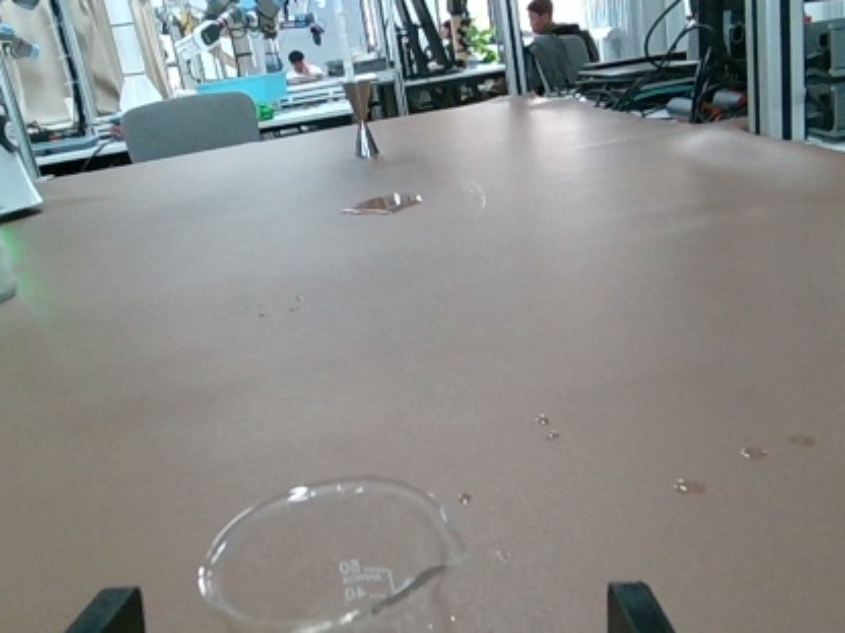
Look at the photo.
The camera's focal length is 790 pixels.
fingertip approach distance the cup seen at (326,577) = 70 mm
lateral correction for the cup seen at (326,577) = left
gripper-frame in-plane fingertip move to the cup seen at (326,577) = left: 20 mm; down: 30 mm
